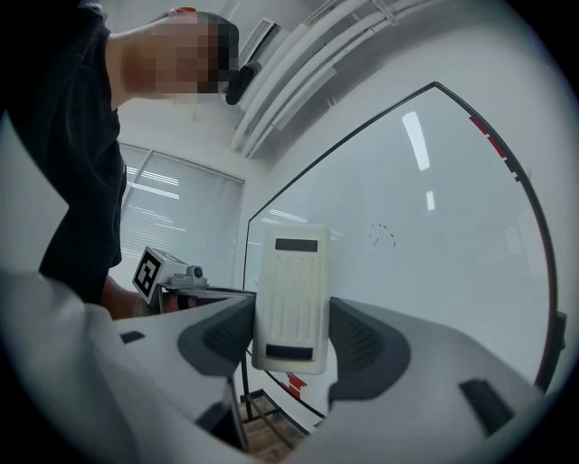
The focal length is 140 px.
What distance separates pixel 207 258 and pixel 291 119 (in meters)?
1.881

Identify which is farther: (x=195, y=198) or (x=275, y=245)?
(x=195, y=198)

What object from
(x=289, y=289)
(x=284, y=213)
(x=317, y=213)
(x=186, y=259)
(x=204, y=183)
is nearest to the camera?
(x=289, y=289)

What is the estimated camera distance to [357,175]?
1.161ft

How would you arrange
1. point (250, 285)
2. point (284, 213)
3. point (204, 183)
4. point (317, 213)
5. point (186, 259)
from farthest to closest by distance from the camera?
point (204, 183) → point (186, 259) → point (250, 285) → point (284, 213) → point (317, 213)

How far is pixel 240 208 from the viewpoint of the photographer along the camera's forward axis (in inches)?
56.97

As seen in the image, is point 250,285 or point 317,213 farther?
point 250,285

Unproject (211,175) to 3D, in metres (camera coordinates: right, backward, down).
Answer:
(-0.866, -1.315, -0.605)

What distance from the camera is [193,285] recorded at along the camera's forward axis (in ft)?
0.592

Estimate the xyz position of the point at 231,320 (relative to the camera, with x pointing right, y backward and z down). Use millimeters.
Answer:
(-31, -61, 47)

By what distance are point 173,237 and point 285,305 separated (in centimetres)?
144.2

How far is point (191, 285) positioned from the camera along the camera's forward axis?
0.178m

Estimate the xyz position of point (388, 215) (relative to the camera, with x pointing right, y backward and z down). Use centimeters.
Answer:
(22.2, -27.0, -3.5)

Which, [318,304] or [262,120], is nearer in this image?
[318,304]

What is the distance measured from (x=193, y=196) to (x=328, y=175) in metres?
1.343

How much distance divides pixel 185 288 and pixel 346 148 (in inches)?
21.69

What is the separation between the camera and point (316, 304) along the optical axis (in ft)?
0.270

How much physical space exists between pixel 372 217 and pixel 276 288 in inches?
12.09

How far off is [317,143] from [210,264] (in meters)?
1.481

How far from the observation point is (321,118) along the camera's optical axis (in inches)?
41.73

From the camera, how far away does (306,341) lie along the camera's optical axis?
76 millimetres

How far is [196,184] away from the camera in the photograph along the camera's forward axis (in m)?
1.215

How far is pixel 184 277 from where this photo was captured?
169 mm
